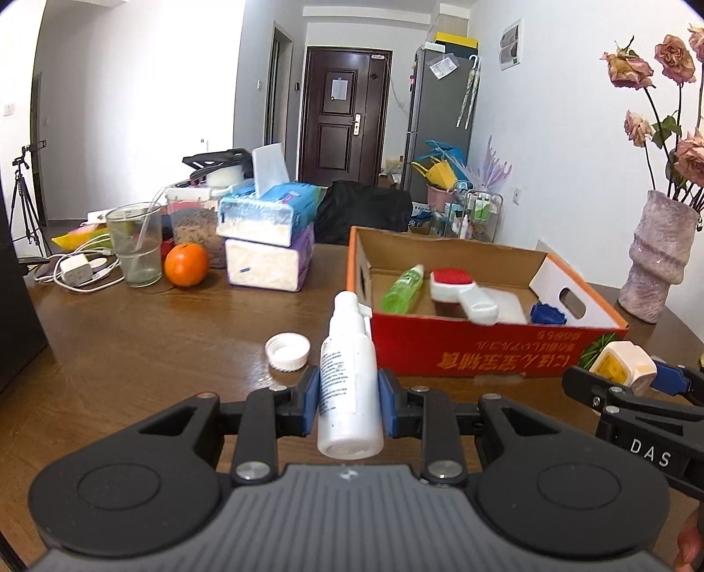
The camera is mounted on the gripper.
Q1. How wide is the white cap, so I know how far to open the claw?
A1. 0.042 m

Q2. Along the viewing direction, how far away is the white spray bottle near (348,379)?
A2. 0.133 m

Q3. Say how far the white cap near (288,350) is from the red cardboard box near (475,348).
A3. 0.175 m

Q4. Depth-wise, which is further back, the green bottle near (405,291) or the white cap?
A4. The green bottle

Q5. In this picture, how far from the camera is the red cardboard box?
A5. 0.285 m

